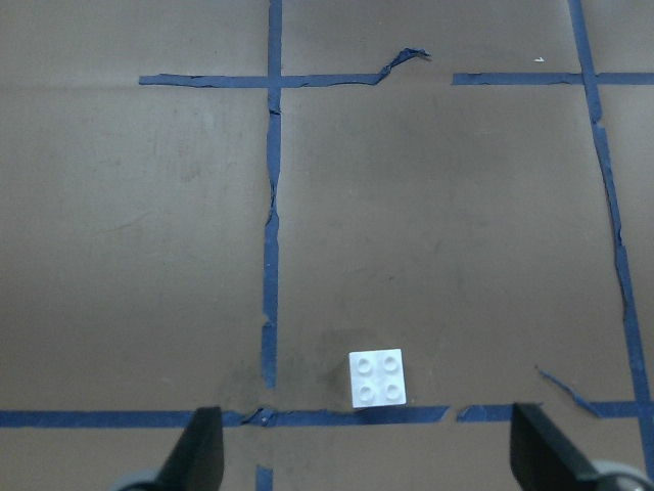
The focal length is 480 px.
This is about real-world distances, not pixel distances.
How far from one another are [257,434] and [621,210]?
29.1 cm

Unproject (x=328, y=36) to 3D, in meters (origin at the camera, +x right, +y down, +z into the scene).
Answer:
(-0.001, -0.162, 0.369)

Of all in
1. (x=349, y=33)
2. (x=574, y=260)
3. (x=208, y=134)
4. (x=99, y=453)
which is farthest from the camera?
(x=349, y=33)

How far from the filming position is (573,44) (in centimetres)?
36.9

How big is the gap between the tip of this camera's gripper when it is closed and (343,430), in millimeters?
146

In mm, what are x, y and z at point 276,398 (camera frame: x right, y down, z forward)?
(-33, 96, 300)

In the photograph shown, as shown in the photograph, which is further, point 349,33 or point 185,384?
point 349,33

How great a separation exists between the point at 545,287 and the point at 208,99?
27.4 cm

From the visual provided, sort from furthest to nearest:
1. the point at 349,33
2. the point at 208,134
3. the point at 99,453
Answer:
1. the point at 349,33
2. the point at 208,134
3. the point at 99,453

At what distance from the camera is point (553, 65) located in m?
0.363

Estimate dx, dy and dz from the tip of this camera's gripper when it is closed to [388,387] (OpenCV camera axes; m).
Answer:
(0.024, 0.026, 0.121)

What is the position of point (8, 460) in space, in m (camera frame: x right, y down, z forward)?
(-0.196, 0.132, 0.288)

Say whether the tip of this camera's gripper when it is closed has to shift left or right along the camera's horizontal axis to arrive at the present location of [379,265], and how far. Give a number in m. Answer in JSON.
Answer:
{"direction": "right", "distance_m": 0.022}

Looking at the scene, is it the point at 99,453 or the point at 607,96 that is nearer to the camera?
the point at 99,453

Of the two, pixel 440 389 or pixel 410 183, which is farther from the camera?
pixel 410 183

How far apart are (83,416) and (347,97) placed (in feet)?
0.921

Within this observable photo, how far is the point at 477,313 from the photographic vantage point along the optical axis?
1.032 ft

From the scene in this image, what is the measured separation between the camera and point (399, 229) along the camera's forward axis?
329 millimetres

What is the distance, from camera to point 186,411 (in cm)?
29.7

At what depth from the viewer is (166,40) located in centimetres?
36.7

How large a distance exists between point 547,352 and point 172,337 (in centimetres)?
24.4

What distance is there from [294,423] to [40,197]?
0.770ft

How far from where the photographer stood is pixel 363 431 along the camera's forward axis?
0.295 meters

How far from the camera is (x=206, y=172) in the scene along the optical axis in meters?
0.339

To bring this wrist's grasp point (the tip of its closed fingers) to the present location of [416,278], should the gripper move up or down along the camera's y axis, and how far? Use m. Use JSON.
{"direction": "up", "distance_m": 0.035}

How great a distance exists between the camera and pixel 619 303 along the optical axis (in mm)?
317

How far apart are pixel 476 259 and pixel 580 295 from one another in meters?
0.072
